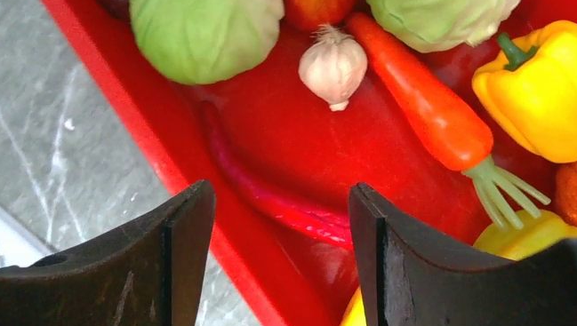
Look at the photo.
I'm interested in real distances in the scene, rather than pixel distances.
How far does the point at (260,9) sit from the point at (503,155)?
Answer:
Going straight from the point at (503,155) to the point at (260,9) covers 208 millimetres.
depth from camera for the point at (321,221)
Answer:
From where the picture was taken, the point at (321,221) is about 274 millimetres away.
Work out how far the point at (260,9) is from the camera's viewpoint.
Answer:
The point at (260,9) sits 230 millimetres from the camera.
Camera-to-point at (133,192) range?
Answer:
Measured from the camera, the point at (133,192) is 319 millimetres away.
Pick the farther one: the point at (221,214) or the point at (503,155).
Answer:
As for the point at (221,214) and the point at (503,155), the farther away is the point at (503,155).
Measure the straight-line distance from the point at (95,49) to the point at (321,221).
Answer:
From the point at (95,49) to the point at (321,221) it is 184 millimetres.
